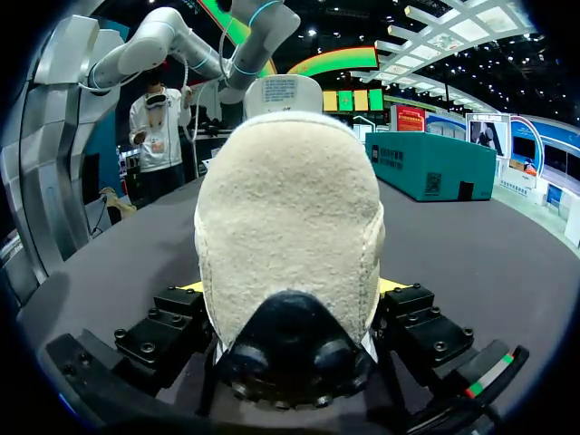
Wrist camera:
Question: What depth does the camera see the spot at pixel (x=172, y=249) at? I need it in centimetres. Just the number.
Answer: 20.2

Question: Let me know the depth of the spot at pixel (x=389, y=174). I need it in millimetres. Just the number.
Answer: 458

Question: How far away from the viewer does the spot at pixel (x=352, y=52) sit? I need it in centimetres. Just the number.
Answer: 415.1

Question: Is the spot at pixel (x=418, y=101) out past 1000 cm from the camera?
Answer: No

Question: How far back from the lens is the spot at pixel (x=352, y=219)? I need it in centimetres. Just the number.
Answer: 6.1

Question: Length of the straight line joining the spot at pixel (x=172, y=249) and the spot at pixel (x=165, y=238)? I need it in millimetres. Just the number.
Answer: 42

